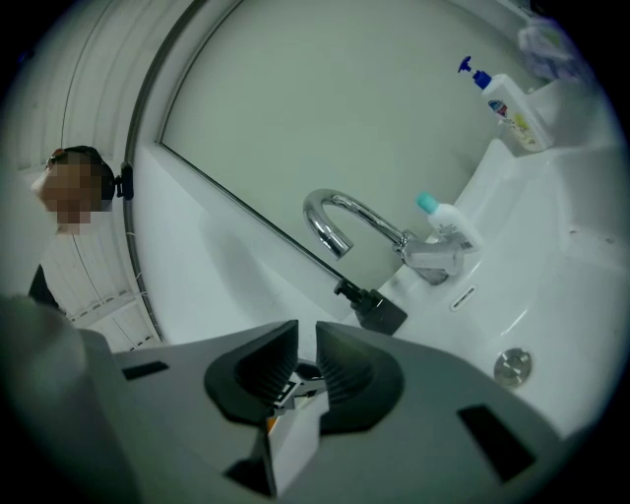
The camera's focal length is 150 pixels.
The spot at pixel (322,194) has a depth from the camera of 17.6 cm.
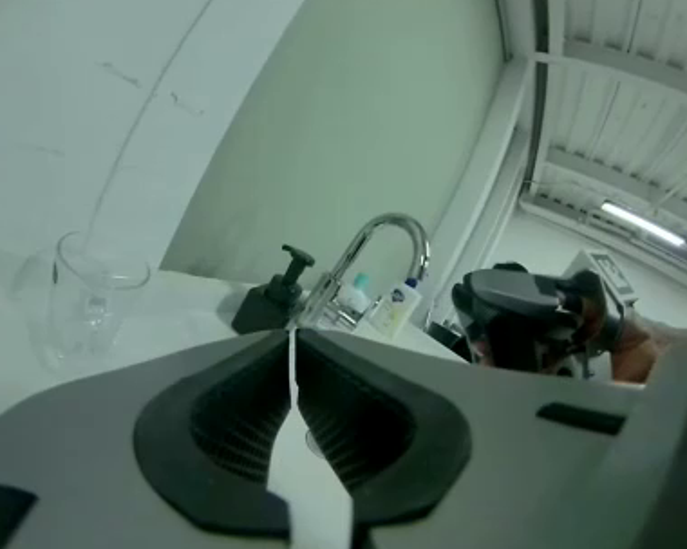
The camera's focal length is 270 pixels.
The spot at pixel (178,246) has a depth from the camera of 46.4 cm.
